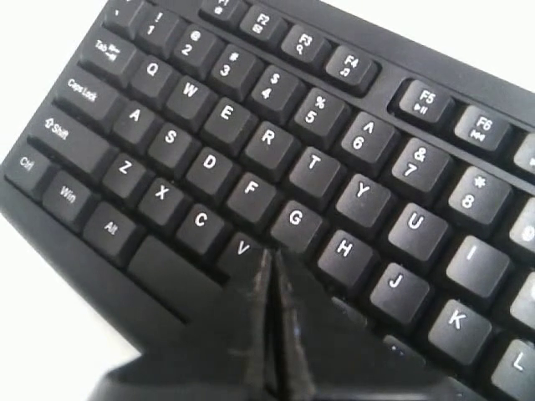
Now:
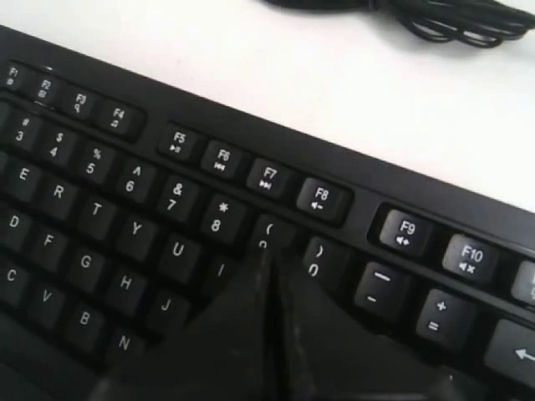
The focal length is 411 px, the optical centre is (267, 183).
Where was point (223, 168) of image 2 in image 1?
[482, 139]
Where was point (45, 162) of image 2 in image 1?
[253, 104]
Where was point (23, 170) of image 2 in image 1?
[226, 109]
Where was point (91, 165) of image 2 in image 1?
[311, 114]
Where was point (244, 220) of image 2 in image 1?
[506, 201]
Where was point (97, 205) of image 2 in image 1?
[314, 159]
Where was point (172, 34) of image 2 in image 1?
out of view
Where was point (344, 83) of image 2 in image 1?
out of view
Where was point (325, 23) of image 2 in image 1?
out of view
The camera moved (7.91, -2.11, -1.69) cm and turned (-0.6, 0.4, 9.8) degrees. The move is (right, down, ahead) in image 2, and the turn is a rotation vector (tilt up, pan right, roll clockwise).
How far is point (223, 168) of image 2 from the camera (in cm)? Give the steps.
Match in image 1: (482, 139)
Lens distortion: small
Without the rotation = (482, 139) rotated by (0.6, -0.4, -9.8) degrees = (468, 99)
Disparity in x = 468 − 223 = 245 px
Pixels from centre = 468 − 267 = 201 px
Depth = (focal length × move right − pixels from centre × move ahead) ÷ disparity = (411 × 7.91 − 201 × (-1.69)) ÷ 245 = (3251.01 − (-339.69)) ÷ 245 = 3590.7 ÷ 245 = 14.7 cm
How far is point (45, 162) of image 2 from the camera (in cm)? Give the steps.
Match in image 1: (253, 104)
Lens distortion: small
Without the rotation = (253, 104) rotated by (0.6, -0.4, -9.8) degrees = (236, 103)
Disparity in x = 236 − 45 = 191 px
Pixels from centre = 236 − 267 = -31 px
Depth = (focal length × move right − pixels from centre × move ahead) ÷ disparity = (411 × 7.91 − (-31) × (-1.69)) ÷ 191 = (3251.01 − 52.39) ÷ 191 = 3198.62 ÷ 191 = 16.7 cm
